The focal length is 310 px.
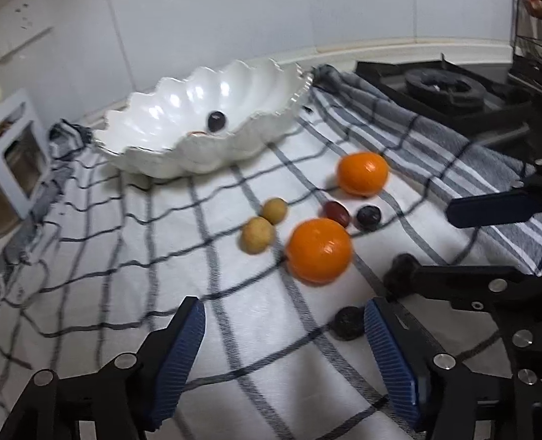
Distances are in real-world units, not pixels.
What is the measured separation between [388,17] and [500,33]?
452mm

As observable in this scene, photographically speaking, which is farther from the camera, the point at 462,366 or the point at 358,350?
the point at 358,350

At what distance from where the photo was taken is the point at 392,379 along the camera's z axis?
3.06 inches

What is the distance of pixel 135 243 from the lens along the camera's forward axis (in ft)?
0.871

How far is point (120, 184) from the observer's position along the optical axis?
1.162ft

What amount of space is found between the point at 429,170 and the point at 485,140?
0.335ft

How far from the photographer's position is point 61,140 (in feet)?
1.327

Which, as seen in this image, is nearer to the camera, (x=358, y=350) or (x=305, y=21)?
(x=358, y=350)

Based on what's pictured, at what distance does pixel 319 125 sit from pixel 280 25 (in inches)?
9.55

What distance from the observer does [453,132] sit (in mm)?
254

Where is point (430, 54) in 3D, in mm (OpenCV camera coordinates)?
(364, -385, 558)

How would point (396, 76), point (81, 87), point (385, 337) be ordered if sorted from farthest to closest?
point (81, 87)
point (396, 76)
point (385, 337)

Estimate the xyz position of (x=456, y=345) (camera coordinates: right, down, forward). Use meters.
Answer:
(0.114, 0.078, 0.151)

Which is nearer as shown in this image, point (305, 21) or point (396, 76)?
point (396, 76)

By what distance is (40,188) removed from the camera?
1.139ft

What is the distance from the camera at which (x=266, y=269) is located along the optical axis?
0.223m

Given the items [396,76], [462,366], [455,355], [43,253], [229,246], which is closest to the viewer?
[462,366]

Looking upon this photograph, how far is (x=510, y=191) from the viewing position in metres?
0.124

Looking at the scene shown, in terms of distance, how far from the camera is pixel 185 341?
9.4 centimetres

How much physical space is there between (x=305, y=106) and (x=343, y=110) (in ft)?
0.212

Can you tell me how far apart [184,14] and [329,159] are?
35.2 centimetres

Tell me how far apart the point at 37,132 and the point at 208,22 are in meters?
0.344

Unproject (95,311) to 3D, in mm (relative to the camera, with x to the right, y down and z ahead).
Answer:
(-146, 75, 215)
